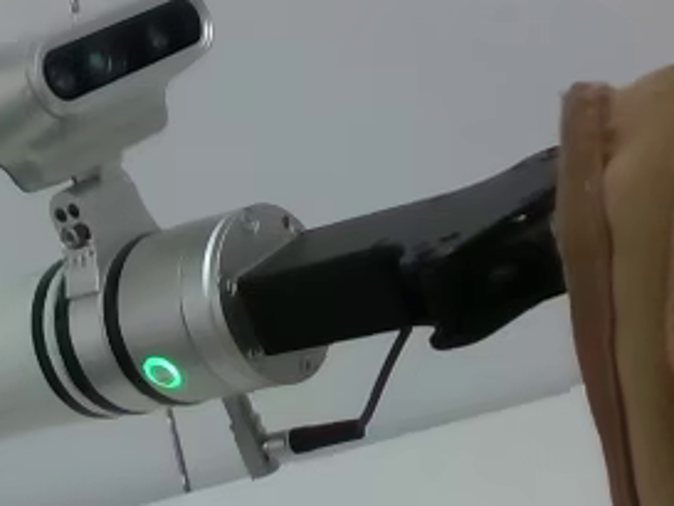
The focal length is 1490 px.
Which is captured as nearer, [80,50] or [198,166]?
[80,50]

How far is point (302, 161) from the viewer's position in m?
0.868

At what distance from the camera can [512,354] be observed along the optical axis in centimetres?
90.4

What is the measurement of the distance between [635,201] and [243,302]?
242 mm

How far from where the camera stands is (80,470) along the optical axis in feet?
2.795

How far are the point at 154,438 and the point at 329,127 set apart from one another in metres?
0.207

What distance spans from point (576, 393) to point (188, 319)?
448mm

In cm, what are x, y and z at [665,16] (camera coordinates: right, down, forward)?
(19.1, -13.8, 91.3)

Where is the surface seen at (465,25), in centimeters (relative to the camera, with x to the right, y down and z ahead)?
(7.3, -13.1, 88.4)

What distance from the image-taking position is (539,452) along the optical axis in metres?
0.808

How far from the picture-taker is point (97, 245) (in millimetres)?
536

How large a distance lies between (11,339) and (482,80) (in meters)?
0.412

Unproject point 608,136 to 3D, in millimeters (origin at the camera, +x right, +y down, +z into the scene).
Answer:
(51, -22, 292)

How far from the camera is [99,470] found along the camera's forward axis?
0.855m

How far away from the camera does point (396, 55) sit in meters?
0.876

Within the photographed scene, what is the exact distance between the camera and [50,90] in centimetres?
50.1

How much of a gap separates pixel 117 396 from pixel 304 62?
36.4 cm

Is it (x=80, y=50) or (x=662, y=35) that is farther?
(x=662, y=35)

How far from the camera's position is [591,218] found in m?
0.293

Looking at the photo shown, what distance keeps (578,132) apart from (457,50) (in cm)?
59.6
